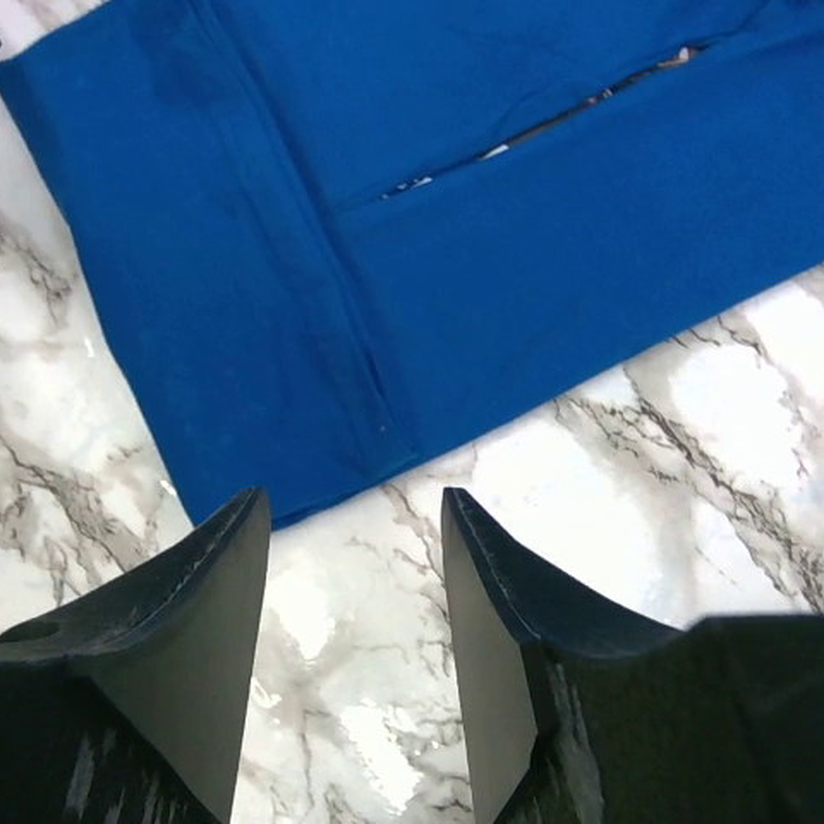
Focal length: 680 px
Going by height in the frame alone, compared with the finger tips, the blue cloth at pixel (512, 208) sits higher.
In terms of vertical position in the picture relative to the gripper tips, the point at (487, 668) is further down.
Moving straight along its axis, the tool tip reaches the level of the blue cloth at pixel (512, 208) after 15.8 centimeters.
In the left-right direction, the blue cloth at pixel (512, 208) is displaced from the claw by 6.1 centimeters to the right.
